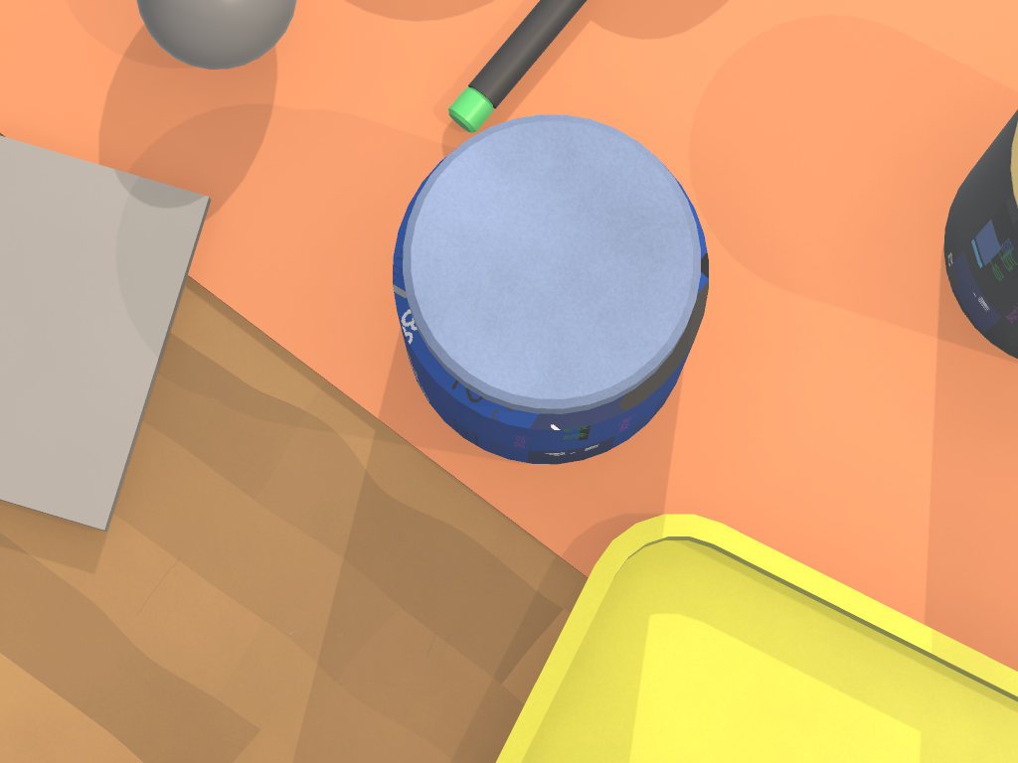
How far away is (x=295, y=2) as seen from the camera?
0.828m

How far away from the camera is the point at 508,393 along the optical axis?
0.726 metres

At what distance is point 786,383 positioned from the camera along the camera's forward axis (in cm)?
83.6

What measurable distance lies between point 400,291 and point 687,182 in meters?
0.126

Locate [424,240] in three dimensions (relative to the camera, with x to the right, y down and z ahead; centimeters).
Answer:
(-2.0, -3.3, 73.0)

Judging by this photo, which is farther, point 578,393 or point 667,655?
point 667,655

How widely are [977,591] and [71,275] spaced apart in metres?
0.256

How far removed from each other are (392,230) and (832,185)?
0.393 feet

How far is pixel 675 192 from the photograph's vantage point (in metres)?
0.732

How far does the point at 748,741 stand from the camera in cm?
82.1

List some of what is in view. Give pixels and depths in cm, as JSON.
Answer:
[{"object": "jar", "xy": [549, 287], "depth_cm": 72.9}]

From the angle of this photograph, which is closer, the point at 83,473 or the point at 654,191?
the point at 654,191

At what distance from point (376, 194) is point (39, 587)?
0.456ft

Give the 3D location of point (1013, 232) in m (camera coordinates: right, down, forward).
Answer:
(0.119, -0.035, 0.737)

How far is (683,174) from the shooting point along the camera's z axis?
2.767 ft

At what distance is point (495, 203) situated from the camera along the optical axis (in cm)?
73.1

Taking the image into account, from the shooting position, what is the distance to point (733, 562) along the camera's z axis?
0.827 m
